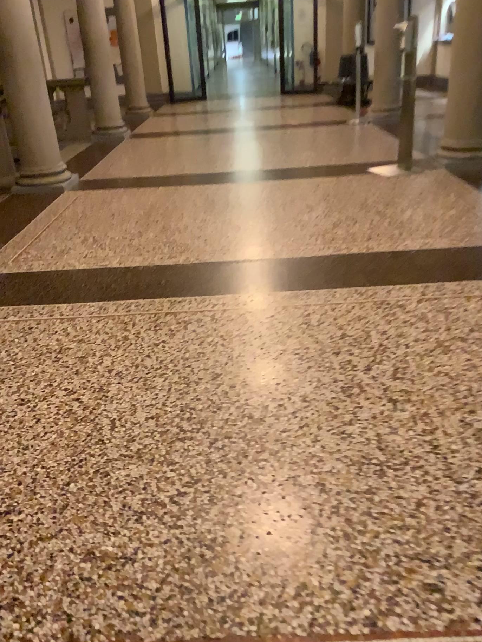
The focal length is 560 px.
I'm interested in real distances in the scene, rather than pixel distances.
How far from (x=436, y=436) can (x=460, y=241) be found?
1996 millimetres

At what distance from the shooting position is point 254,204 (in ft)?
14.9

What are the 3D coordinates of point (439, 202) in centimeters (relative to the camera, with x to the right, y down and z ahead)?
(154, -92, 434)

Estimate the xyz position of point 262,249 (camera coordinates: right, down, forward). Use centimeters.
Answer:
(14, -47, 365)

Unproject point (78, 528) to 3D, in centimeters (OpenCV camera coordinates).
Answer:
(-48, 61, 164)

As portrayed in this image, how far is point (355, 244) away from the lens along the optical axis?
143 inches

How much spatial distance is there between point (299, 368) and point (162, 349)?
25.3 inches

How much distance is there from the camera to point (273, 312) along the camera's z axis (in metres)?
2.82

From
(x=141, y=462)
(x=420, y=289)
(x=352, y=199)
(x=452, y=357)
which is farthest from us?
(x=352, y=199)

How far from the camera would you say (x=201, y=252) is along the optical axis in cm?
368

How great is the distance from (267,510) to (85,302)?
1.83 metres

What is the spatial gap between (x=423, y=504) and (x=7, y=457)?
1379 millimetres

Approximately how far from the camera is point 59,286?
332 centimetres

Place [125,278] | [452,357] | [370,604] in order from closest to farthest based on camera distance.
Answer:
[370,604] → [452,357] → [125,278]

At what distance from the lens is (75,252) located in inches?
151

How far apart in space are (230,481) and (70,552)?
512 mm

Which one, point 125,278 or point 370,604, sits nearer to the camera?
point 370,604

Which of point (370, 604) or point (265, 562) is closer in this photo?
point (370, 604)

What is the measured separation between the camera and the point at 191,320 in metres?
2.79

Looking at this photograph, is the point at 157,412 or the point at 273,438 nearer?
the point at 273,438

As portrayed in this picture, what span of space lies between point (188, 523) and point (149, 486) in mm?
208

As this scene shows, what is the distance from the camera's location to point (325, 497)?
1702mm

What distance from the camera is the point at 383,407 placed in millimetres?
2071
